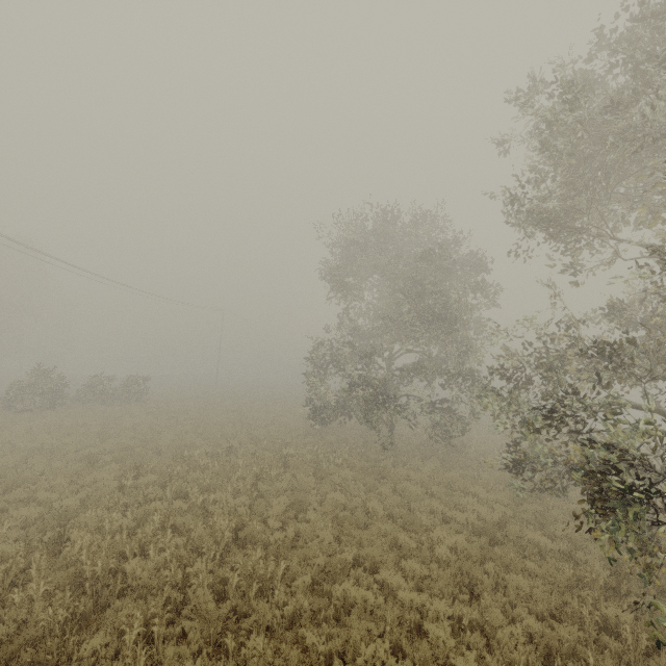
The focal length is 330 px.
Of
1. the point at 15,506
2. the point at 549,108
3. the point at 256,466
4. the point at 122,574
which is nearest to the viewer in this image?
the point at 122,574

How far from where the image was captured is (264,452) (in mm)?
15867

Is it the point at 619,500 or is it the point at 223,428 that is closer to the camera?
the point at 619,500

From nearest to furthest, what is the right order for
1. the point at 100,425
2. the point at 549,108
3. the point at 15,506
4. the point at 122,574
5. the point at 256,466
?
the point at 122,574 → the point at 549,108 → the point at 15,506 → the point at 256,466 → the point at 100,425

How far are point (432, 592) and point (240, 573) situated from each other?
411cm

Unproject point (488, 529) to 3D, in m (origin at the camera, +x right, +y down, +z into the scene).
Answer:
(4.58, 5.77, 9.80)

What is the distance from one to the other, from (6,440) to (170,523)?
13.7 metres

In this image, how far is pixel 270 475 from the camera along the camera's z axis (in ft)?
44.1

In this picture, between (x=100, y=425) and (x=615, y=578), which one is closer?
(x=615, y=578)

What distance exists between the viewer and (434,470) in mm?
14469

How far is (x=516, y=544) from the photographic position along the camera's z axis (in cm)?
905

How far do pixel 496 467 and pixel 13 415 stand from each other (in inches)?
1120

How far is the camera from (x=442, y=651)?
571 centimetres

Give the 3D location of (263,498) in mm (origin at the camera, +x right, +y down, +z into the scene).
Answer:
(-2365, 5674, 11383)

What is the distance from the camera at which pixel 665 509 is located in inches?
205

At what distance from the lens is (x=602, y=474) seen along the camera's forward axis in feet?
17.4

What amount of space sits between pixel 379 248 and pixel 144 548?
1661 centimetres

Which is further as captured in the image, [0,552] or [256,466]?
[256,466]

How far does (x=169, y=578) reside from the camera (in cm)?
675

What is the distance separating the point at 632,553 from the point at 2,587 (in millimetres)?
11114

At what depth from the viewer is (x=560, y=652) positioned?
571 centimetres

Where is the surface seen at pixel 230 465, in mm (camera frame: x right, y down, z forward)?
(-4341, 5619, 14102)
